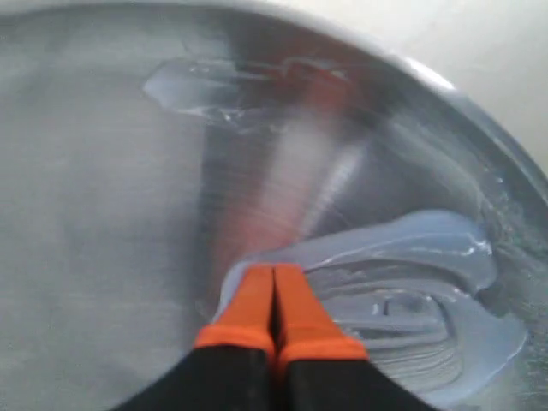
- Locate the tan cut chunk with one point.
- Tan cut chunk not visible.
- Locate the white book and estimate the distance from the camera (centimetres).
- Not in frame.
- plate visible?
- Yep.
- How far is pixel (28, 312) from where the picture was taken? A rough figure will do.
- 12 cm.
